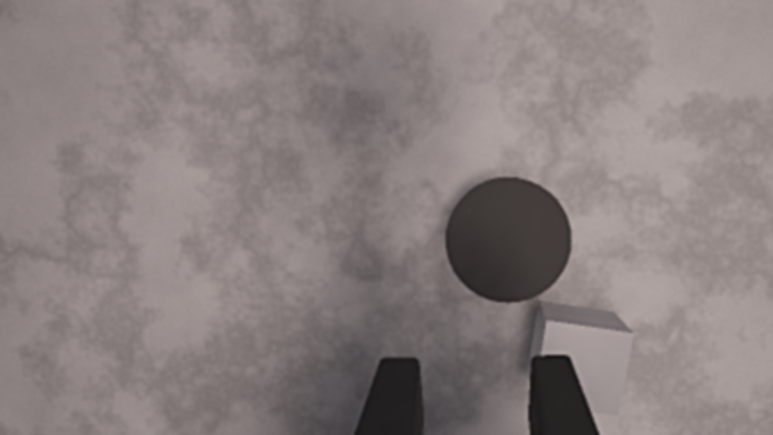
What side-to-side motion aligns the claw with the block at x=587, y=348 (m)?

right 0.04

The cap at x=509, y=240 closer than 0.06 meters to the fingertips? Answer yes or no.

no

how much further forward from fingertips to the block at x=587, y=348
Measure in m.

0.08

